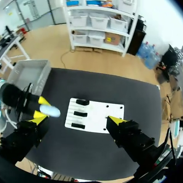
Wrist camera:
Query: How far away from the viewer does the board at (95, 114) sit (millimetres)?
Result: ~396 millimetres
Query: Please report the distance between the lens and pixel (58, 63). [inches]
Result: ~57.3 inches
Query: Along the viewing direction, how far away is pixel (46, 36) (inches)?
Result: ~74.7 inches
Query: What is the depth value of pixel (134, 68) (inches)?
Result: ~58.9 inches
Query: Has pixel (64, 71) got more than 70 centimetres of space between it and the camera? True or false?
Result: false
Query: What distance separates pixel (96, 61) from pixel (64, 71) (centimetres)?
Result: ~114.8 centimetres
